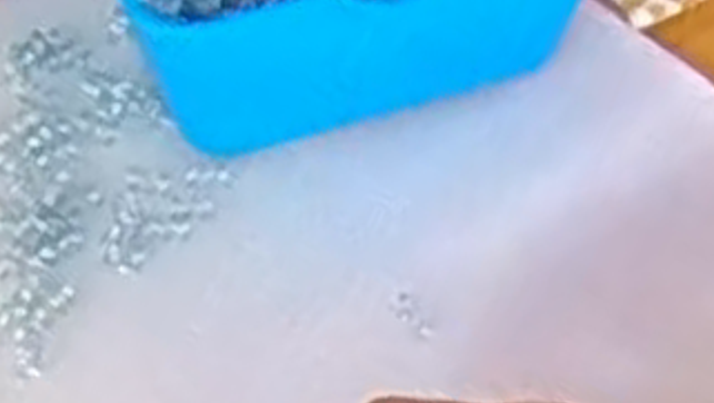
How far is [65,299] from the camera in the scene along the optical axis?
0.45 meters

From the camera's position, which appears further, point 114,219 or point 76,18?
point 76,18

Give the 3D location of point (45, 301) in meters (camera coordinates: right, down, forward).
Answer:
(-0.084, 0.027, 0.447)

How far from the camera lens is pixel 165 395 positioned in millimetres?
432

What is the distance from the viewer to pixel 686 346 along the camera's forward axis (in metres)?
0.44

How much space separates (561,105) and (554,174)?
0.03m

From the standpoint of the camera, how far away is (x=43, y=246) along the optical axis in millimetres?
460

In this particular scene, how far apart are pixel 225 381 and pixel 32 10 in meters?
0.15

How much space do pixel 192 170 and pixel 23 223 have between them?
50mm

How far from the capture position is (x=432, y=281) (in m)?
0.45

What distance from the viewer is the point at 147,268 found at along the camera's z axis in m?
0.46

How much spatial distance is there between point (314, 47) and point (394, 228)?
0.183ft

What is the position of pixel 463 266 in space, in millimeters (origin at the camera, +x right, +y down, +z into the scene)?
(29, 18, 456)

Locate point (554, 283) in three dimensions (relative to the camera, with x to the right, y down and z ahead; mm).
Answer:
(54, 22, 453)

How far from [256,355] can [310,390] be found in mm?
18

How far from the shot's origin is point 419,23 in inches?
18.28

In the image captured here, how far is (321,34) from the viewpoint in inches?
17.74

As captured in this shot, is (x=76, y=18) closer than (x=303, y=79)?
No

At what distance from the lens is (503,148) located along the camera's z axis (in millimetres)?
489

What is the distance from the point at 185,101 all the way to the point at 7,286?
0.237 feet

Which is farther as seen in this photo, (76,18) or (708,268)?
(76,18)
